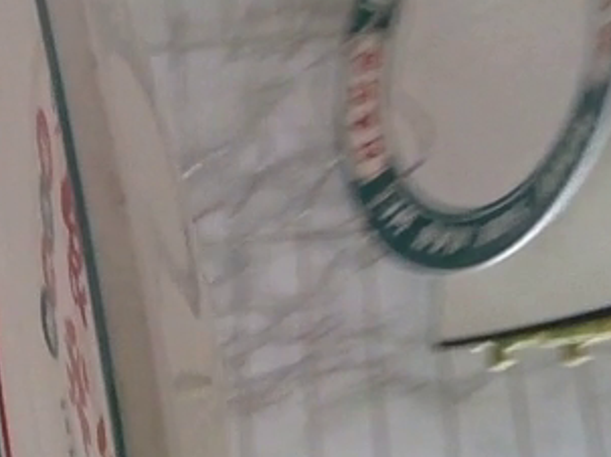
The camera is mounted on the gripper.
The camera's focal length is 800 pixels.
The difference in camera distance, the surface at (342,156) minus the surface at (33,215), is 0.248 m.
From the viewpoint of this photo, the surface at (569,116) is 0.285 m away.
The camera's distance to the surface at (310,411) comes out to 0.385 m.
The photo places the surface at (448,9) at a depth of 0.356 m.
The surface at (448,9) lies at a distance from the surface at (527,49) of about 0.058 m.
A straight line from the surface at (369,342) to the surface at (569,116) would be 0.156 m long.
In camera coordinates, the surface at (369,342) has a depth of 0.394 m.
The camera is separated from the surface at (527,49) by 0.310 m.
